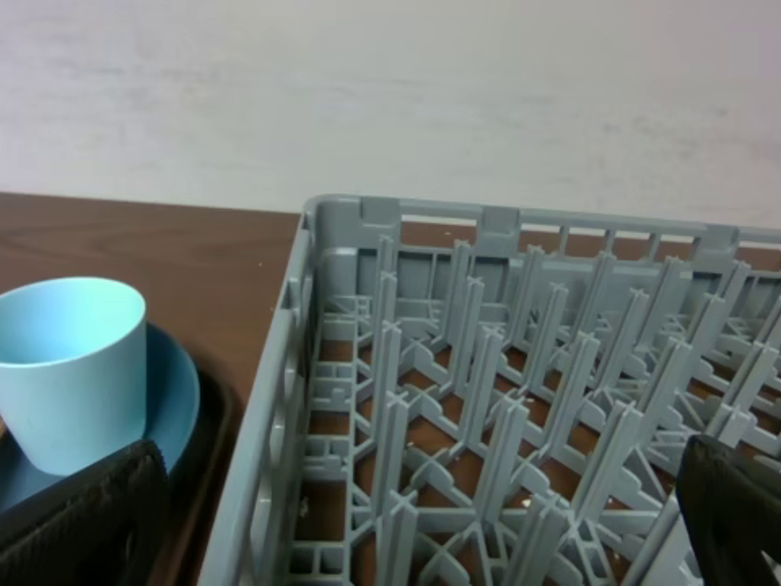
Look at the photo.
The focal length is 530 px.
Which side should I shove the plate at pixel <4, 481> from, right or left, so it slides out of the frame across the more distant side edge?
left
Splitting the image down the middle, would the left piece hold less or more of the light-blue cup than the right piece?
more
